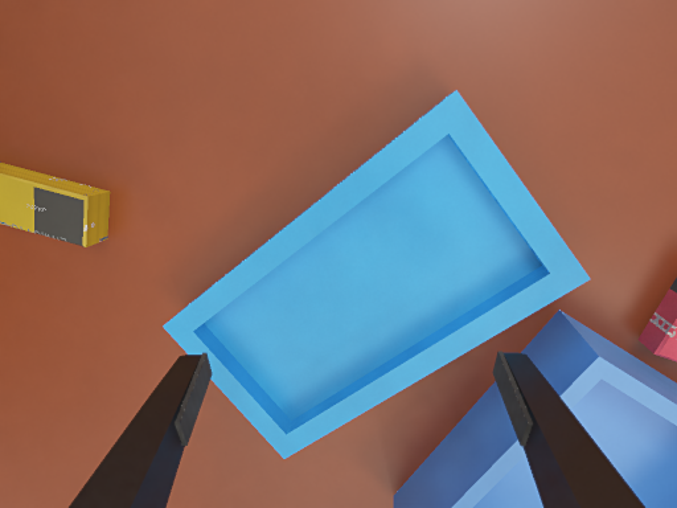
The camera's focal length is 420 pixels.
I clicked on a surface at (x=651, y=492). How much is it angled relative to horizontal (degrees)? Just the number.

0

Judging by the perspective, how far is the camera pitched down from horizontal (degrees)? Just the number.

71

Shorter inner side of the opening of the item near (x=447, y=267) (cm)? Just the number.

5.3

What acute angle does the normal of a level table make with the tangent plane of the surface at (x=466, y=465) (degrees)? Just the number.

0

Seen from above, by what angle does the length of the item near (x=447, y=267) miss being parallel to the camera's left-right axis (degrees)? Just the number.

39

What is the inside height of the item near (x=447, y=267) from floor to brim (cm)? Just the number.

0.8

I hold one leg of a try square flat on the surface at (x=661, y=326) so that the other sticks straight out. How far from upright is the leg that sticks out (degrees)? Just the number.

90

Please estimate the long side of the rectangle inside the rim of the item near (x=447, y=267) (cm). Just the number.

11.1

